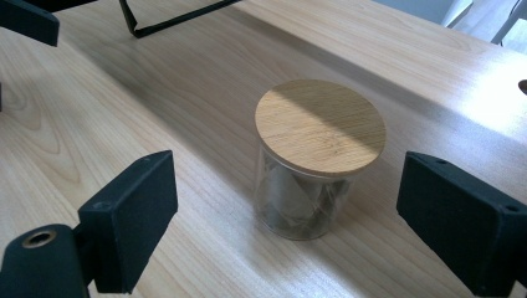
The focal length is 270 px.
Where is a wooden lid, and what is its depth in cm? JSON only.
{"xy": [321, 124], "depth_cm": 13.8}
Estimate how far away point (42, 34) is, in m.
0.213
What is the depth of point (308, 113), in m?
0.142
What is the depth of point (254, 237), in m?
0.185
